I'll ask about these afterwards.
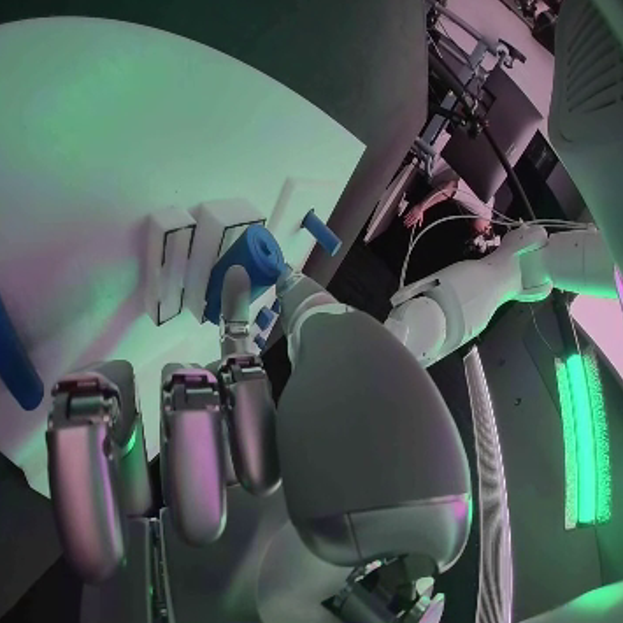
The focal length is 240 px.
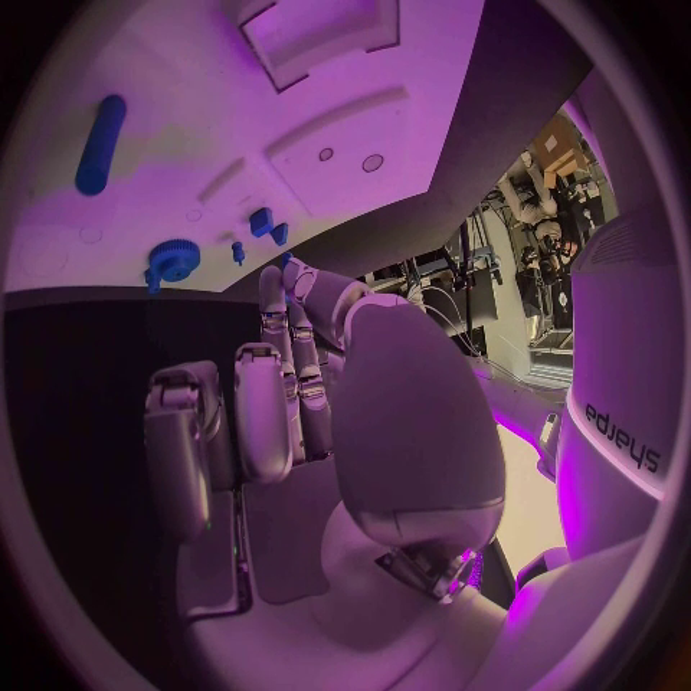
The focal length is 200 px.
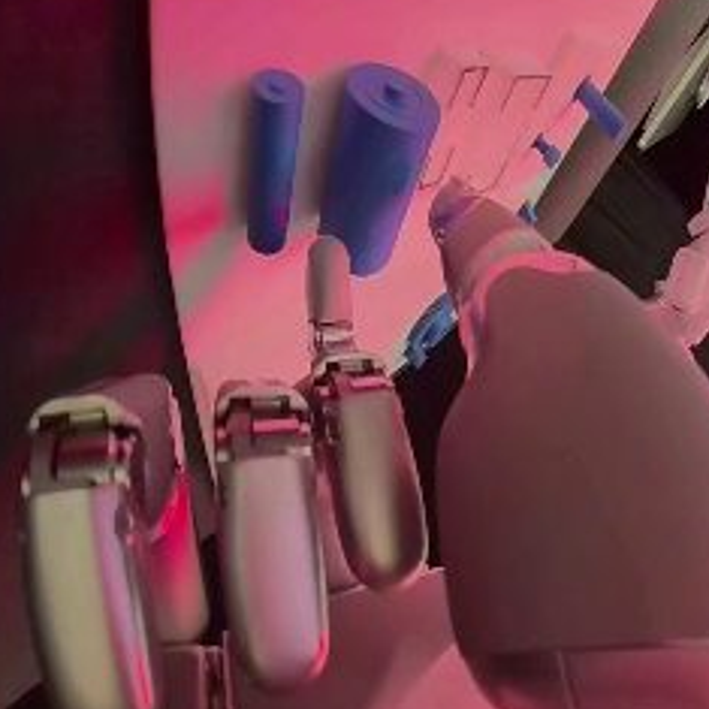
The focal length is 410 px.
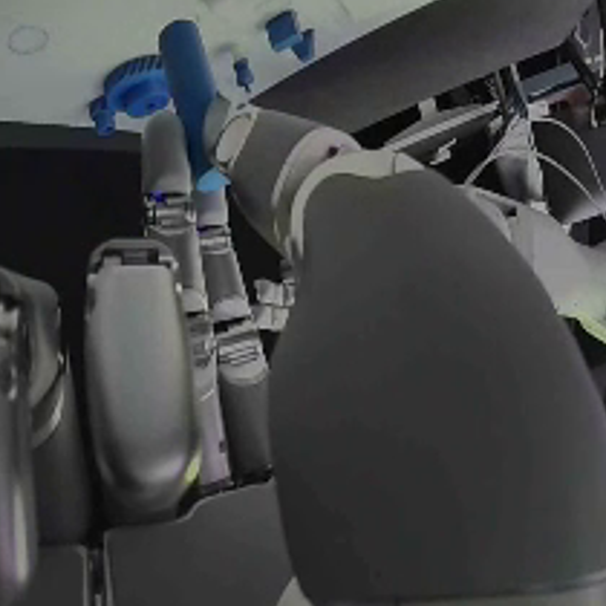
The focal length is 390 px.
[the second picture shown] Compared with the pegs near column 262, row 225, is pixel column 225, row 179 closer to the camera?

Yes.

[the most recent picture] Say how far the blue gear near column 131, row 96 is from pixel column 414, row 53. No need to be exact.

34 cm.

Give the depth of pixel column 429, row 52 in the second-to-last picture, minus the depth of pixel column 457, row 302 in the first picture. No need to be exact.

-19 cm.

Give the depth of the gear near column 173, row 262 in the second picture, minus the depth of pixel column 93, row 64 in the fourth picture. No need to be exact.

-6 cm.

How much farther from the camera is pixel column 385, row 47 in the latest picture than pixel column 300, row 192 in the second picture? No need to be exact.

22 cm.

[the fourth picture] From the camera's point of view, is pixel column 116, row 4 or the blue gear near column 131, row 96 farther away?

The blue gear near column 131, row 96.

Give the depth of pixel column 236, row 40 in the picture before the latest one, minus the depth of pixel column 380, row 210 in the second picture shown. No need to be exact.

-19 cm.

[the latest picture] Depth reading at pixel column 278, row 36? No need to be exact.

24 cm.

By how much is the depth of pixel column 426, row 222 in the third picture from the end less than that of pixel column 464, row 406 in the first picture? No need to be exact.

184 cm.

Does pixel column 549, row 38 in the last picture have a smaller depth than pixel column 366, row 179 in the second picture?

No.

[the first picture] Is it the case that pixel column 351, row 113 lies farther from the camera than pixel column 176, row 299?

Yes.

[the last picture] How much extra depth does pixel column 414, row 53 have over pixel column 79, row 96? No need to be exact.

18 cm.

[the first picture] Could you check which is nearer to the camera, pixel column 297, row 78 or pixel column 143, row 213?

Pixel column 143, row 213.

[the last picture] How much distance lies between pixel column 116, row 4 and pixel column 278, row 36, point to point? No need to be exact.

11 cm.

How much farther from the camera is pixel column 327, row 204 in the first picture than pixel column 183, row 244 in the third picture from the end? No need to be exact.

13 cm.

